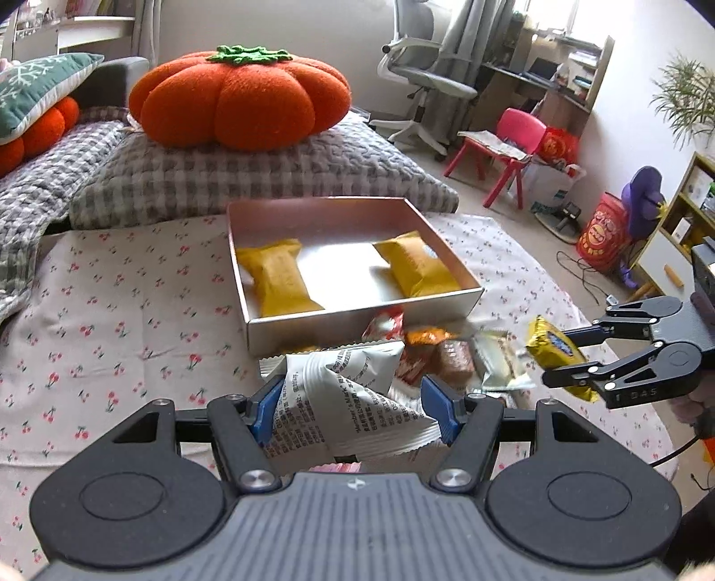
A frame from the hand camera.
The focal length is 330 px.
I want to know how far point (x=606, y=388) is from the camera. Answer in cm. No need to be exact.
18
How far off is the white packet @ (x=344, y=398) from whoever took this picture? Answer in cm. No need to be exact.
12
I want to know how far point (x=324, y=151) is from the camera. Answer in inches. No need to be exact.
19
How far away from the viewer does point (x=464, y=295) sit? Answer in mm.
339
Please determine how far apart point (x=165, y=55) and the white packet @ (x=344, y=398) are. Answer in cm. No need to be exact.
225
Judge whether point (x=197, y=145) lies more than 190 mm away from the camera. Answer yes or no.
Yes
